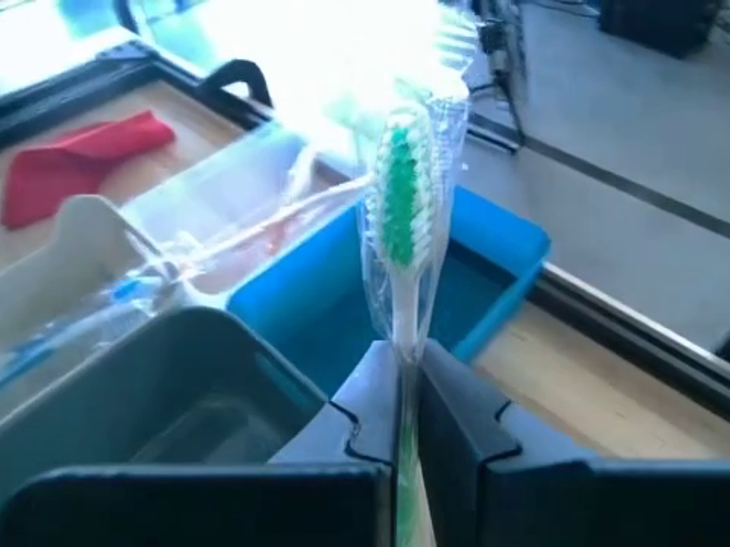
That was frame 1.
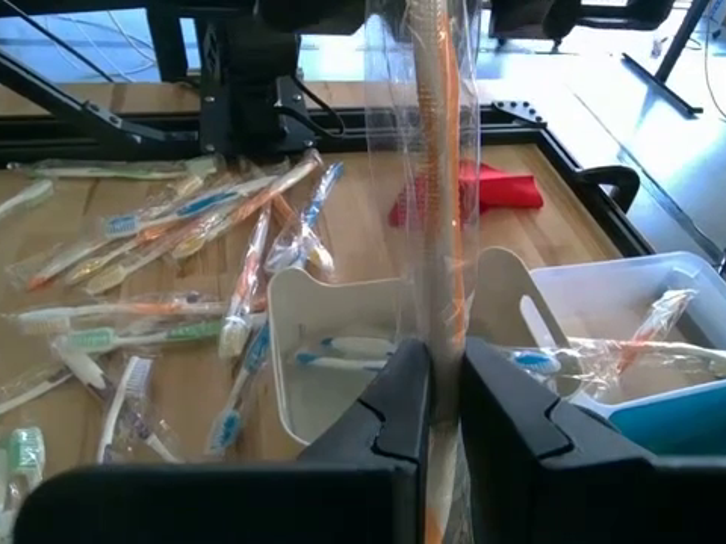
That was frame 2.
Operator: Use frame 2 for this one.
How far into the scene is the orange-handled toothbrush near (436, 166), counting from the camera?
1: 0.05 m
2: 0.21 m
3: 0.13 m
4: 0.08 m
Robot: 4
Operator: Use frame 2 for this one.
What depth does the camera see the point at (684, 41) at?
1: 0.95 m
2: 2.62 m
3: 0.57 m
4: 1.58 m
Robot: 2
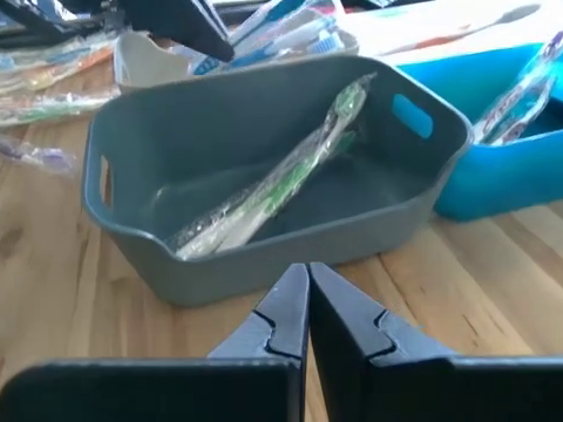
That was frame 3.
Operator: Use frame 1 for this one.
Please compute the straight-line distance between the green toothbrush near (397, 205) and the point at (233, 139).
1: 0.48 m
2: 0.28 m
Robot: 1
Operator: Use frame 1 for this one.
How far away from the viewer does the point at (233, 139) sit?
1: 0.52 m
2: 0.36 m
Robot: 1
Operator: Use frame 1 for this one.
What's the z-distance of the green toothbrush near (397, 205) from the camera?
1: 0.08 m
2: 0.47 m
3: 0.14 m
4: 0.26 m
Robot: 1
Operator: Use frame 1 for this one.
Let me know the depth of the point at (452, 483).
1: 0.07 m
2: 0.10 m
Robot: 1
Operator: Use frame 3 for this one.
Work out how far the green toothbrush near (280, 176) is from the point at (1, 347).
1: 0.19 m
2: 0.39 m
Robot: 1
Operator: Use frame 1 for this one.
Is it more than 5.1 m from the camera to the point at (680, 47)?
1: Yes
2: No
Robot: 2
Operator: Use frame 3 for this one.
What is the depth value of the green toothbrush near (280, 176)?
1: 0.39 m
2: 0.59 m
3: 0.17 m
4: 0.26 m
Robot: 4
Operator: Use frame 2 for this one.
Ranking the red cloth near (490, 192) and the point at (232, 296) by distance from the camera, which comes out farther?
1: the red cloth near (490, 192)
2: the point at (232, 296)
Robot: 1
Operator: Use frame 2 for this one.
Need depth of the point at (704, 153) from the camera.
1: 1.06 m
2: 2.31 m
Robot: 2
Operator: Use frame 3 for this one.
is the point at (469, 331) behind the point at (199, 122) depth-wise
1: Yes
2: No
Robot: 2
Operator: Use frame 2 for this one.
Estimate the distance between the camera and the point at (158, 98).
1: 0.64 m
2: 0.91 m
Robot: 1
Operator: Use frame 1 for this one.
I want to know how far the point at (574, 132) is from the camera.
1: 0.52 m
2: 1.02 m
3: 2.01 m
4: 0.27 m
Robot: 3
